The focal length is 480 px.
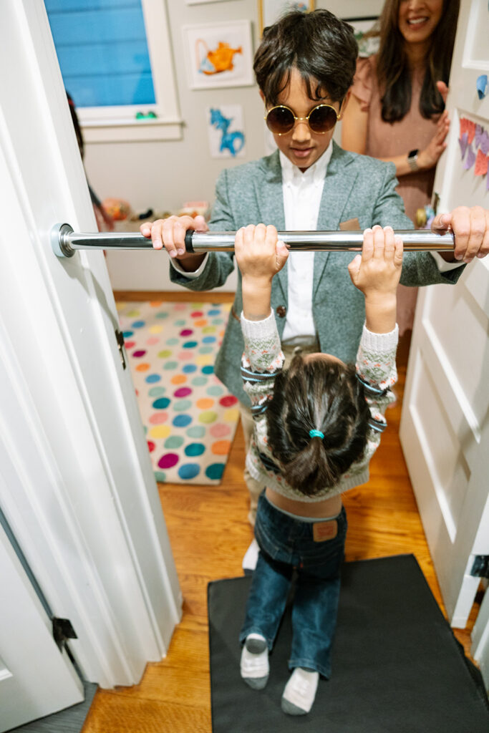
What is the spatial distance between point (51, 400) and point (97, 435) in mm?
102

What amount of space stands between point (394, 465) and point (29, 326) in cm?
138

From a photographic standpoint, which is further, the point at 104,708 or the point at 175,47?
the point at 175,47

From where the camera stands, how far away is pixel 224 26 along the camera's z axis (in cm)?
215

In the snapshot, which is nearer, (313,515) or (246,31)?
(313,515)

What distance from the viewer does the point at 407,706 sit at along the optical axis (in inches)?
41.4

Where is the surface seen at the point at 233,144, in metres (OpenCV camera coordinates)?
(-0.06, -1.14, 2.45)

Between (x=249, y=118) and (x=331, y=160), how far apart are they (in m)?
1.68

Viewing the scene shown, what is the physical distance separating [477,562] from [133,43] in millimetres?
2641

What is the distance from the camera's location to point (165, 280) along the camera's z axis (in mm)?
2867

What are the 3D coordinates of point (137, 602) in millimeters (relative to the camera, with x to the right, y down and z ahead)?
(-237, 521, 1051)

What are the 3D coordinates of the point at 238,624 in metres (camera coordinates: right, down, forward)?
(-0.02, 0.67, 1.23)

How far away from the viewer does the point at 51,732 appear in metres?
1.08

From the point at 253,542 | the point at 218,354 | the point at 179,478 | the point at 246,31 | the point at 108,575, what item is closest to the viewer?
the point at 108,575

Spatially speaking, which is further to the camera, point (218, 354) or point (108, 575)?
point (218, 354)

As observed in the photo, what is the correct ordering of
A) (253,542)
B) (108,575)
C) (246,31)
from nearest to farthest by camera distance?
1. (108,575)
2. (253,542)
3. (246,31)

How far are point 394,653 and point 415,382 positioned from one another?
0.80 metres

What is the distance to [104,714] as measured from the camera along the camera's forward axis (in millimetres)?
1105

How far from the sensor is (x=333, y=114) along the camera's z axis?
80 cm

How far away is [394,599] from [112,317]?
3.39 ft

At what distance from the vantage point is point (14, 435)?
0.75m

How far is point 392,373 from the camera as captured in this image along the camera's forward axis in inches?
31.8

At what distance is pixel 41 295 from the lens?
676 mm
